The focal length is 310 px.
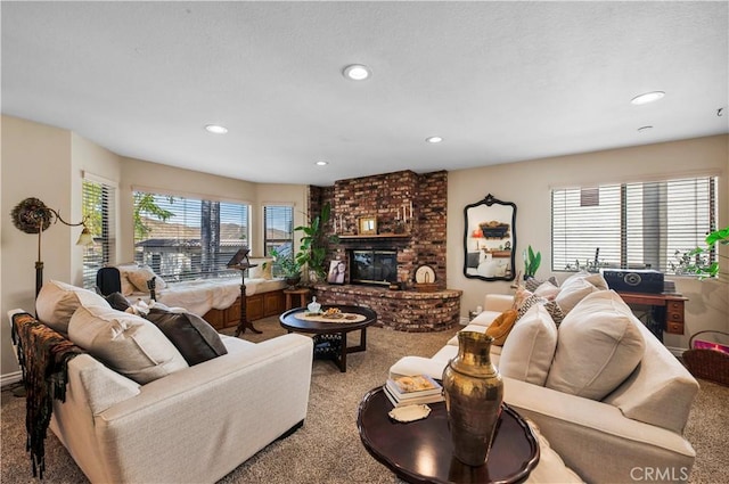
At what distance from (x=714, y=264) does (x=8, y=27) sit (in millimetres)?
5527

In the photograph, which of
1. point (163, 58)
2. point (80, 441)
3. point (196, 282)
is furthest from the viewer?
point (196, 282)

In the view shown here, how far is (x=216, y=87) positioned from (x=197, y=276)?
11.7 ft

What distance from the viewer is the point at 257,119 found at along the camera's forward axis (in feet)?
9.07

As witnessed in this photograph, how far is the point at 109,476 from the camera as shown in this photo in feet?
3.98

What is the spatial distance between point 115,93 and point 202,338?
6.54 ft

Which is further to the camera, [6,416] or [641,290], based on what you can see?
[641,290]

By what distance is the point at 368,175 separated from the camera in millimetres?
5086

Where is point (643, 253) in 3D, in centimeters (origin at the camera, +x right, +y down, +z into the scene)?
(328, 13, 361)

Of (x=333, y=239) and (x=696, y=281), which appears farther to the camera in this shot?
(x=333, y=239)

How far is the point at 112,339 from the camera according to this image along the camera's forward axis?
53.1 inches

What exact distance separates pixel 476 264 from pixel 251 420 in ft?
12.2

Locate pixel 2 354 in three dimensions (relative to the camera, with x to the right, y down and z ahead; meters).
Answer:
(-3.17, 0.99, 2.68)

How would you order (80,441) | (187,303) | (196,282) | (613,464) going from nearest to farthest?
1. (613,464)
2. (80,441)
3. (187,303)
4. (196,282)

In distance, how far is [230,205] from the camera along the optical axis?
534 centimetres

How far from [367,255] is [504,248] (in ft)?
7.16

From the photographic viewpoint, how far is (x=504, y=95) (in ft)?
7.59

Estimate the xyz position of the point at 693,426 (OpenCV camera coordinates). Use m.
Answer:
(2.26, 1.27, 2.11)

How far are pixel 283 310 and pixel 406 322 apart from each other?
2.35m

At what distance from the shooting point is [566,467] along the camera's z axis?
3.76 feet

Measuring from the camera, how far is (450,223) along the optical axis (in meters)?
4.79

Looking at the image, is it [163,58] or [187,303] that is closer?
[163,58]

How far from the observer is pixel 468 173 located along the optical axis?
4.64m
